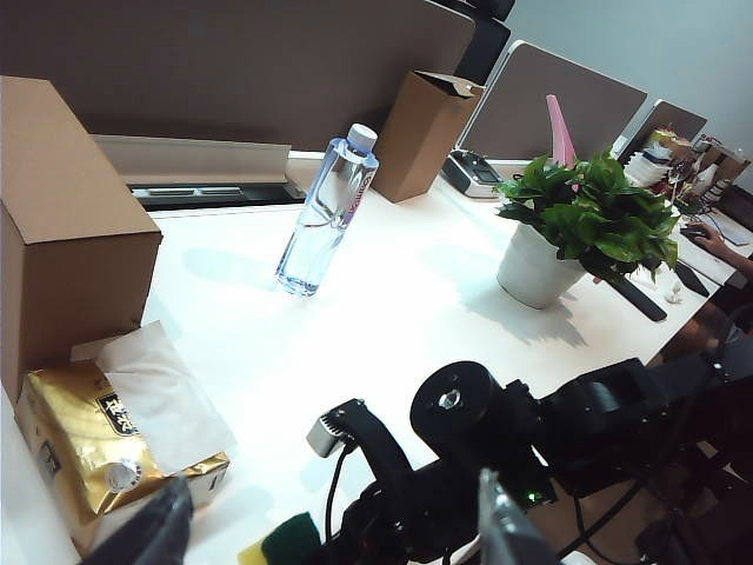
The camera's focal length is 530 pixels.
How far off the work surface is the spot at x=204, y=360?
Roughly 0.0 cm.
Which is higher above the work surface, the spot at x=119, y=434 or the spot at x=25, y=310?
The spot at x=25, y=310.
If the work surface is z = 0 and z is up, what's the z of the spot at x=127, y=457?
Roughly 6.5 cm.
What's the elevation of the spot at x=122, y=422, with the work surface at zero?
Roughly 6.5 cm.
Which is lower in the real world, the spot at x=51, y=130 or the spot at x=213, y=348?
The spot at x=213, y=348.
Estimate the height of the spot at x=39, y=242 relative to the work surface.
Roughly 17.3 cm.
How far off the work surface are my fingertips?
Roughly 34.0 cm.
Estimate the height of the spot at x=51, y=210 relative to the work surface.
Roughly 17.4 cm.
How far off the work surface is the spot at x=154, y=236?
Roughly 17.1 cm.
